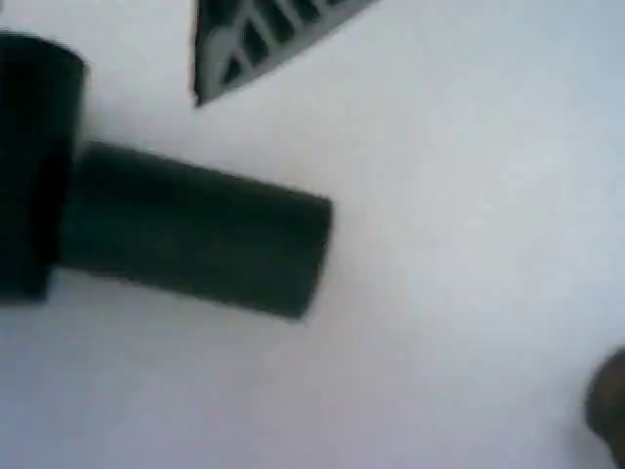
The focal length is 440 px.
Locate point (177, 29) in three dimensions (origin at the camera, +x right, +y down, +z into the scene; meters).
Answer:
(-0.053, -0.074, 0.161)

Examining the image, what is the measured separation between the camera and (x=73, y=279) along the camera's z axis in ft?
0.569

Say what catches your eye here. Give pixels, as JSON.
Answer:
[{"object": "dark sleeve", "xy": [196, 230]}]

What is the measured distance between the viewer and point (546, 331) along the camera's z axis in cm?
16.8

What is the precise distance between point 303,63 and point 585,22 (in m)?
0.101

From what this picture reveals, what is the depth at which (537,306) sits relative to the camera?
16.7cm

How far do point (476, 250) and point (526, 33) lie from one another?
0.079 metres

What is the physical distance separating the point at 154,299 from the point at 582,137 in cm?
17.1

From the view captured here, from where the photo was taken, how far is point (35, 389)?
0.177 meters

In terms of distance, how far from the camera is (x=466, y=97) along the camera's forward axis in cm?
16.0

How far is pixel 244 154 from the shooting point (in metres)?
0.165

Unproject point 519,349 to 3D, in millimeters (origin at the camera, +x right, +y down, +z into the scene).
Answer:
(75, 44, 169)

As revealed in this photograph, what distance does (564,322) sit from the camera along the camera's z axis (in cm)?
16.7

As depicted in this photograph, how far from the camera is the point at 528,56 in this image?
158 millimetres
